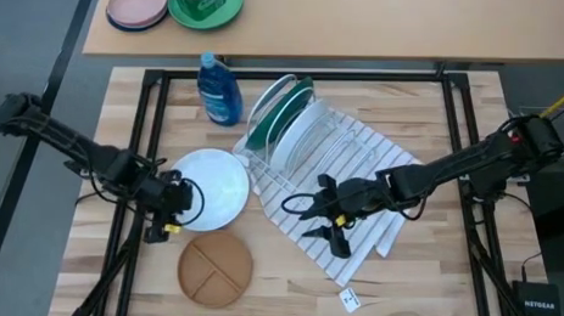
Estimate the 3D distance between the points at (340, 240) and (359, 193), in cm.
12.6
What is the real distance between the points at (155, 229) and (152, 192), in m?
0.138
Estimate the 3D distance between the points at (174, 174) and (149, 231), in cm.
14.7
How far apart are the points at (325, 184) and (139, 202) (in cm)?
41.1
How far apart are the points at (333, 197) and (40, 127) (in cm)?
57.8
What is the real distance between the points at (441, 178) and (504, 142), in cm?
12.2
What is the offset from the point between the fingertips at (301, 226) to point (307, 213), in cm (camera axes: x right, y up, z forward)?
1.4, 3.1, -0.6
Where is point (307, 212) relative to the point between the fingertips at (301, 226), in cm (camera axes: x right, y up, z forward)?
1.4, 3.3, -0.4
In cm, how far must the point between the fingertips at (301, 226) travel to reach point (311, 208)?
4.8
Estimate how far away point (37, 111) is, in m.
0.738
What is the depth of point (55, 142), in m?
0.737
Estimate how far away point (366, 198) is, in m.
0.698
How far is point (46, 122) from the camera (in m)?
0.741
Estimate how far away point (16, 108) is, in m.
0.775
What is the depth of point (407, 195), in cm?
73.2
